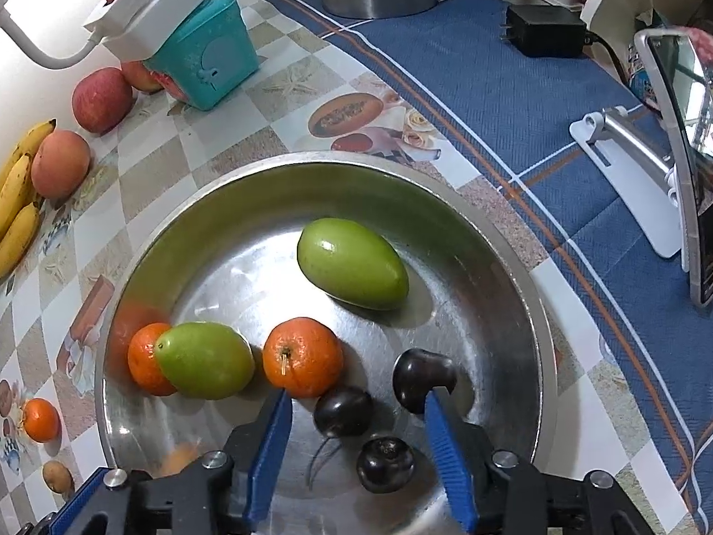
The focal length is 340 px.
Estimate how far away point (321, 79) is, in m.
0.215
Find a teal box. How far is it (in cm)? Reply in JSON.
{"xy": [207, 55], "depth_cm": 18.4}
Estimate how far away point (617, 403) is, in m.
0.134
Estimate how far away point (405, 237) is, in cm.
16.5
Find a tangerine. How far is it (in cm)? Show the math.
Pixel: (303, 358)
Endpoints: (268, 337), (338, 377)
Size in pixels = √((338 − 268)² + (377 − 337)²) = 81 px
True size ≈ 3.5 cm
Depth = focal length × true size ÷ size in pixels = 340 × 3.5 ÷ 81 = 14.7 cm
